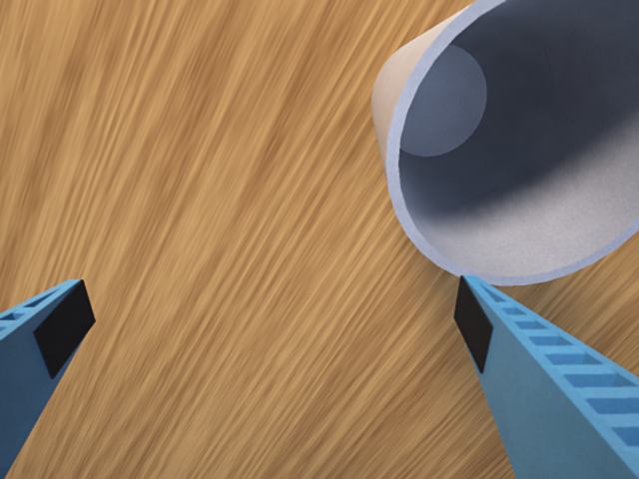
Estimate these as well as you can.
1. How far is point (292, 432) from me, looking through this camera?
approx. 10.6 in
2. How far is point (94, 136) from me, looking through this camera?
approx. 7.4 in
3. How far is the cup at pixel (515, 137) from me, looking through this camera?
approx. 6.5 in
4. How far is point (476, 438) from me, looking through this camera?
approx. 11.0 in
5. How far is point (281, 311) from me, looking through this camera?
approx. 9.1 in
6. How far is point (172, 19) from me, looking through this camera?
approx. 6.7 in
